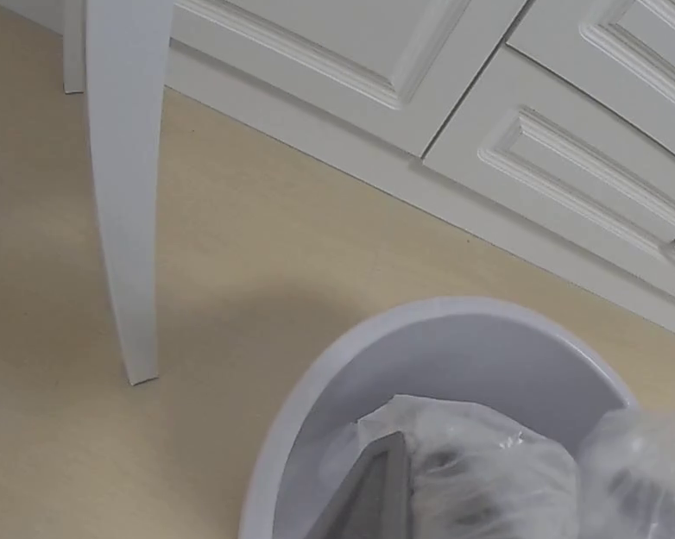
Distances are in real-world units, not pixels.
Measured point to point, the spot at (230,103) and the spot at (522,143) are 36.1cm apart.
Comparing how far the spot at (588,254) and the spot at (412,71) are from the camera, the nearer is the spot at (412,71).
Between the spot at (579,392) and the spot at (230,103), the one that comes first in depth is the spot at (579,392).
